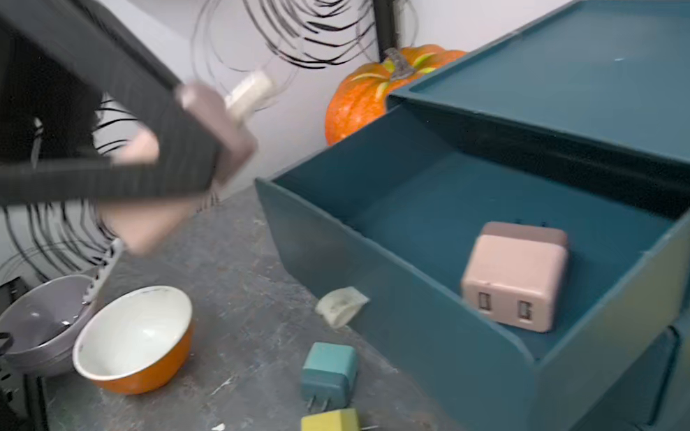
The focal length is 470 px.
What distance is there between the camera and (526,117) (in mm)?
259

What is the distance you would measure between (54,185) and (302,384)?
0.32m

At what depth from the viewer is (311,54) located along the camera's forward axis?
840 mm

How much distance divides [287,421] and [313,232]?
0.22m

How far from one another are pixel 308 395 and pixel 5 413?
280 mm

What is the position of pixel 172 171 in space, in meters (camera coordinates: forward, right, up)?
(0.118, -0.046, 0.011)

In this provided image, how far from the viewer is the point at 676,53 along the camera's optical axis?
0.957ft

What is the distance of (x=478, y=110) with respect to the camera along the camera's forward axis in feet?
0.90

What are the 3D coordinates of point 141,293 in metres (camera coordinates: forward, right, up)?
(0.477, -0.221, -0.079)

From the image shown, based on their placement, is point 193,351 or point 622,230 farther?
point 193,351

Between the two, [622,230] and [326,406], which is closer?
[622,230]

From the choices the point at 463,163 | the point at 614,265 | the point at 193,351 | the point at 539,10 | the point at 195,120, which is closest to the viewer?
the point at 195,120

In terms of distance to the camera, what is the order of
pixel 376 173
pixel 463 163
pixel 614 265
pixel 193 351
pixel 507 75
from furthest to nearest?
pixel 193 351 → pixel 463 163 → pixel 376 173 → pixel 507 75 → pixel 614 265

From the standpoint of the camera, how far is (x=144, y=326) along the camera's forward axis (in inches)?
18.55

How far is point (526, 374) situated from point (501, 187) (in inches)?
7.65

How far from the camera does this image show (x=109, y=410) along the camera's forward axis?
16.72 inches

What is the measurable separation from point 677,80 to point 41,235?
0.73 meters

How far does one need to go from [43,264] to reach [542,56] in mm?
693

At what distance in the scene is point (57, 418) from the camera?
0.42m

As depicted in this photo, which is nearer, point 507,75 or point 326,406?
point 507,75

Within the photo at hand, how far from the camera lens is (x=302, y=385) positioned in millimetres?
392

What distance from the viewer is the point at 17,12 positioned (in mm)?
98

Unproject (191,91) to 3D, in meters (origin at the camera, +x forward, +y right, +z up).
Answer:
(0.120, -0.041, 0.030)
